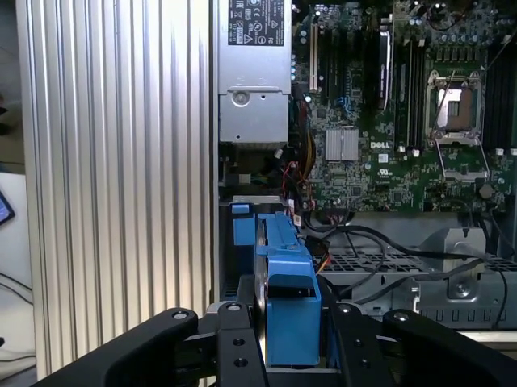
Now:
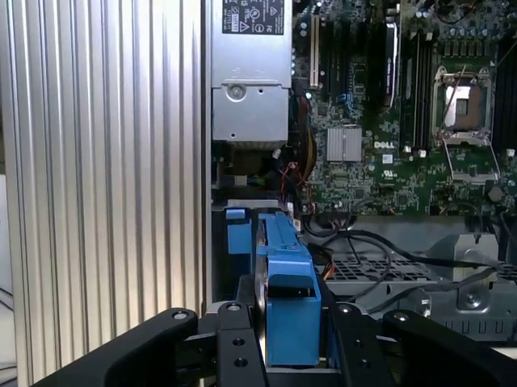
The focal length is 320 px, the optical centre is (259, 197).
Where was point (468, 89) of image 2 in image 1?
[459, 91]
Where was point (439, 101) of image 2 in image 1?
[431, 104]
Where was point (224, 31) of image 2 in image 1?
[229, 43]
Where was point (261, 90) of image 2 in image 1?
[263, 96]
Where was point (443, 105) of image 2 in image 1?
[436, 107]
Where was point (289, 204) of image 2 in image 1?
[290, 201]
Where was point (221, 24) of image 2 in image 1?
[227, 37]
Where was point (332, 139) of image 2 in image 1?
[330, 139]
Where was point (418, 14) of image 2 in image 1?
[412, 22]
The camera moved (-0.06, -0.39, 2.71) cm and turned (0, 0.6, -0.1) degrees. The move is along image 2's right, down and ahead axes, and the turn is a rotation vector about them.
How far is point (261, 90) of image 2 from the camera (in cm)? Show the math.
Match in image 1: (263, 96)
Lens distortion: small
Without the rotation = (263, 96) rotated by (0, -0.6, 0.1) degrees = (260, 96)
Parallax in y = 96 - 90 = 6 px, too small to triangulate
Estimated depth ~ 26.4 cm
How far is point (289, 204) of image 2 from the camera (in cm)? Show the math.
Match in image 1: (290, 201)
Lens distortion: small
Without the rotation = (290, 201) rotated by (0, -0.6, 0.1) degrees = (287, 201)
Parallax in y = 201 - 204 = -3 px, too small to triangulate
Estimated depth ~ 37.4 cm
